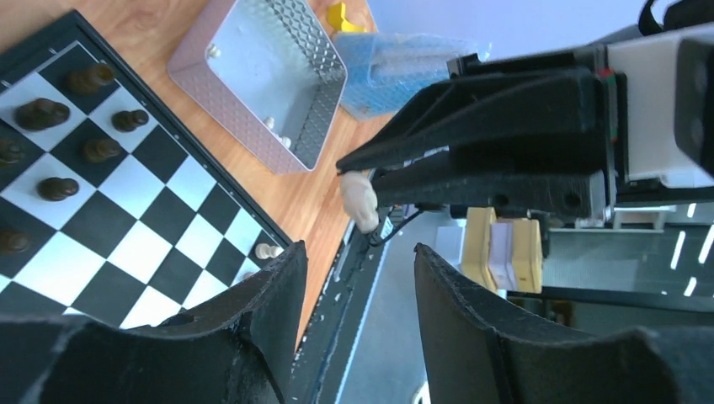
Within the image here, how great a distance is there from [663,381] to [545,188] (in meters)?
0.149

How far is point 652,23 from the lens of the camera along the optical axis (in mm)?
188

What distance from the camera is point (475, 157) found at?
0.189m

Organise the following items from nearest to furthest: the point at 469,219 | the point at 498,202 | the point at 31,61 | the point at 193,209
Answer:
the point at 498,202 < the point at 31,61 < the point at 193,209 < the point at 469,219

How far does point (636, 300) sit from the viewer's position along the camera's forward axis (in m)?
3.836

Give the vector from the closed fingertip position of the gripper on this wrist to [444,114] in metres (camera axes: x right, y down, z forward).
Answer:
(0.045, -0.067, 0.046)

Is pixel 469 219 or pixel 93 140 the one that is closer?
pixel 93 140

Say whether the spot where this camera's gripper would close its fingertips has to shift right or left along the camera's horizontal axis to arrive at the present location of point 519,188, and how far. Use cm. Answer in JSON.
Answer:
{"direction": "right", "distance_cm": 7.6}

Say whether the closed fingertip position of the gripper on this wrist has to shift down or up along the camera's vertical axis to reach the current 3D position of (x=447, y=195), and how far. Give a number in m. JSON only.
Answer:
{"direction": "up", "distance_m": 0.022}

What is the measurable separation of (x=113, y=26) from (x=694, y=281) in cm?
507.3

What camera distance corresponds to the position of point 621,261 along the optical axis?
4148 mm

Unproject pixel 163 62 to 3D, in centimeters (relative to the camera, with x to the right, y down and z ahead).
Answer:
(-17.6, -12.6, 31.8)

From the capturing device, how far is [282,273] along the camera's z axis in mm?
104

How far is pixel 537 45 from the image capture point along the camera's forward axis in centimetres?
69.8

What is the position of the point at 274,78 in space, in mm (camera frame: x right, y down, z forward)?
(-106, -152, 435)

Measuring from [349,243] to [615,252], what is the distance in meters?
4.753

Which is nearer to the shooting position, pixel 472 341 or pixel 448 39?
pixel 472 341

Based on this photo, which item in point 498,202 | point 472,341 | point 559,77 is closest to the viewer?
point 472,341

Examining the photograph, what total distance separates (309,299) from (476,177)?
35.8 cm

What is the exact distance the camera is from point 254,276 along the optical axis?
10.3 centimetres

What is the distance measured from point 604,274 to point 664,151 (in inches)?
192.06

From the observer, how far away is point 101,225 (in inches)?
9.96

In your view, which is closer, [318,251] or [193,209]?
[193,209]

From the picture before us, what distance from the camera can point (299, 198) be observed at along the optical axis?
0.474 m

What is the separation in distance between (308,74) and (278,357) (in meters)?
0.454

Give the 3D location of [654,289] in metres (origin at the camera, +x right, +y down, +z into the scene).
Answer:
(3.108, 0.895, 3.843)

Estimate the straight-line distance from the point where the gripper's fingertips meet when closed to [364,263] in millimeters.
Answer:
462
